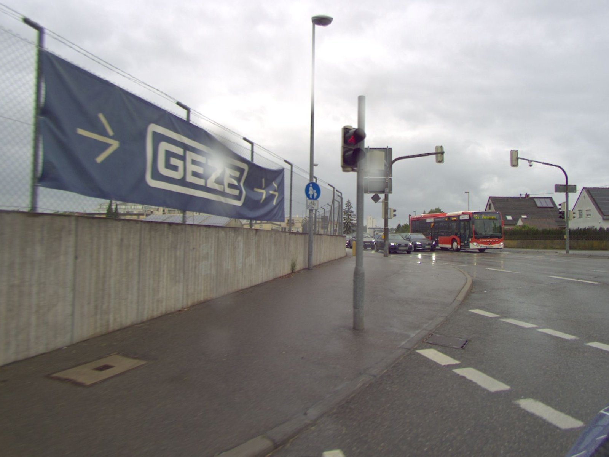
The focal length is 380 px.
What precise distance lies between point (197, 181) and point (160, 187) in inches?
39.1

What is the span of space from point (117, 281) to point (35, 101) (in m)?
2.21

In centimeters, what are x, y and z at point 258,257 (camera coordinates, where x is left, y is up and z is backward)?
(108, -65, -882)

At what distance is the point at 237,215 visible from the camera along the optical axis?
26.4 feet

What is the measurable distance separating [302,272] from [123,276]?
250 inches

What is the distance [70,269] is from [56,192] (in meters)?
0.86

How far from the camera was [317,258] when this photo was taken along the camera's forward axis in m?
13.2

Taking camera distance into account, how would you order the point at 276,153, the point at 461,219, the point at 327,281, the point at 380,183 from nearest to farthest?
the point at 327,281
the point at 276,153
the point at 380,183
the point at 461,219

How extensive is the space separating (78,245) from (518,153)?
25.6m

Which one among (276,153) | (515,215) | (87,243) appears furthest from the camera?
(515,215)

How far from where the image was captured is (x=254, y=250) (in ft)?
28.3

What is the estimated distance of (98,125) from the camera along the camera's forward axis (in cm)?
480

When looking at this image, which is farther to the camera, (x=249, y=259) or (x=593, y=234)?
(x=593, y=234)

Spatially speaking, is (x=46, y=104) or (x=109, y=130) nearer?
(x=46, y=104)

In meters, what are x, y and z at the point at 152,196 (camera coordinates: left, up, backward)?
(2.29, 0.46, -5.70)

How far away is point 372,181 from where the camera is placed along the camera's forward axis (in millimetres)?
22163

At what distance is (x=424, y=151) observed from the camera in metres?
22.1

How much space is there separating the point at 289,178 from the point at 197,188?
16.0ft

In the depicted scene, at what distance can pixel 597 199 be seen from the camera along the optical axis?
56.3m

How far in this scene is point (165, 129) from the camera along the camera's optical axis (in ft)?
19.6

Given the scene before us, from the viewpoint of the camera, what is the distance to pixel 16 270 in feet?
12.4

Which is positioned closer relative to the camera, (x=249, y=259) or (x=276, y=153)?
(x=249, y=259)

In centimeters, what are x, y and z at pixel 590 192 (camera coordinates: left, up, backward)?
(-4402, 538, -5765)
